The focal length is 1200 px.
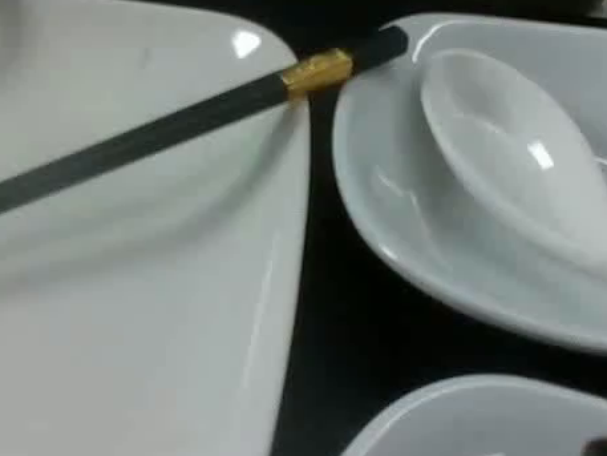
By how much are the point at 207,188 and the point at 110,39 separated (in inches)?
2.35

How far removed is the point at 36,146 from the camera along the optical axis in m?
0.318

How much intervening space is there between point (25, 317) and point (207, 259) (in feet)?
0.149

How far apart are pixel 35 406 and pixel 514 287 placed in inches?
4.63

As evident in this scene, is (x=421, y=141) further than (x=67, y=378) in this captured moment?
Yes

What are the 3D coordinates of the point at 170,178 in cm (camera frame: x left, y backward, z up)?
(3.5, -31.4, 1.3)

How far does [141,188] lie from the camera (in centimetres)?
31.0

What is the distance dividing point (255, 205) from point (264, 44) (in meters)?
0.052

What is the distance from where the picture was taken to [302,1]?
0.379 m

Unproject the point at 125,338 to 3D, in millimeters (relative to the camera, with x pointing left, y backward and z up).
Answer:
(40, -273, -25)

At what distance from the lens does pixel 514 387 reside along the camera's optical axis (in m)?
0.245

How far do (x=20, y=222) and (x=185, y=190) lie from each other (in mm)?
42

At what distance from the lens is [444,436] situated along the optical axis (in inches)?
9.38

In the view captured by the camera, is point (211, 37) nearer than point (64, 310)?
No

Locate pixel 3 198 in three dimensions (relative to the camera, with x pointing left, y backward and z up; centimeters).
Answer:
(7.3, -29.5, 0.7)

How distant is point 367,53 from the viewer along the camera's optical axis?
31.9 centimetres

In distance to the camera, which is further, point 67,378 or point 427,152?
point 427,152

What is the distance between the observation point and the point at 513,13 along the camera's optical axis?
0.384 metres

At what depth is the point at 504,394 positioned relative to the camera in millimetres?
244

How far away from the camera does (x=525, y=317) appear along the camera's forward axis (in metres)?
0.267

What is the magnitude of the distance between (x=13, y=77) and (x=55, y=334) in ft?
0.313
